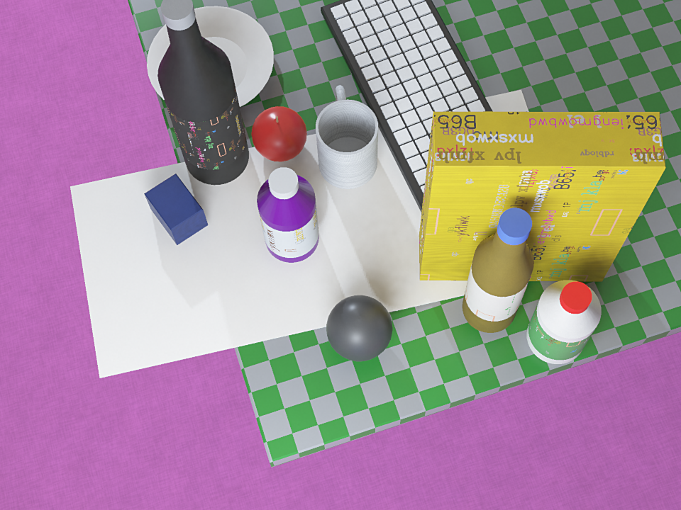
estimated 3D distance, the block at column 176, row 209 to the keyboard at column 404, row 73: 0.3 meters.
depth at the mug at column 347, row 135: 1.3 meters.
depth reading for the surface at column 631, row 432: 2.1 meters.
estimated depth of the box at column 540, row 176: 1.0 meters.
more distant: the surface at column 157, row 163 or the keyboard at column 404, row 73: The surface at column 157, row 163.
